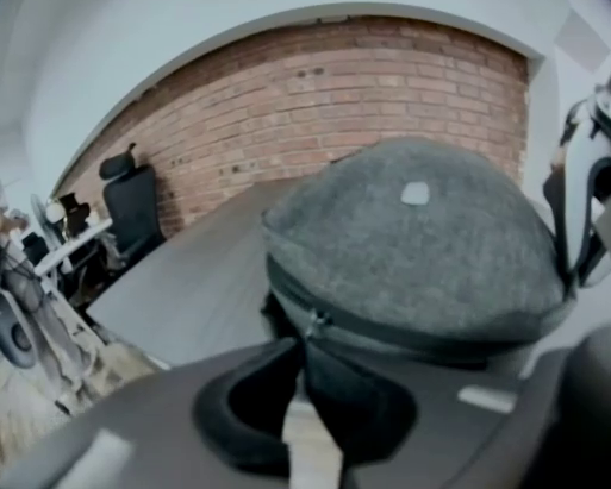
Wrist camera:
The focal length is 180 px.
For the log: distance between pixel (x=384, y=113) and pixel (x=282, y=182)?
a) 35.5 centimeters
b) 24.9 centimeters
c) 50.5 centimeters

c) 50.5 centimeters

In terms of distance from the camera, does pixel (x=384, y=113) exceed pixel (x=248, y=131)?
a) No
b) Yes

a) No

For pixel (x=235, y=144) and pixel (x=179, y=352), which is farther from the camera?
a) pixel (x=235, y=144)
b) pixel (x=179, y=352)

a) pixel (x=235, y=144)

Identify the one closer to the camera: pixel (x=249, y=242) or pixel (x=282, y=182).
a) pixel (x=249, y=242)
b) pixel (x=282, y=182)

a) pixel (x=249, y=242)

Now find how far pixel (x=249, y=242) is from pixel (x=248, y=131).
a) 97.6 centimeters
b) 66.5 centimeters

b) 66.5 centimeters

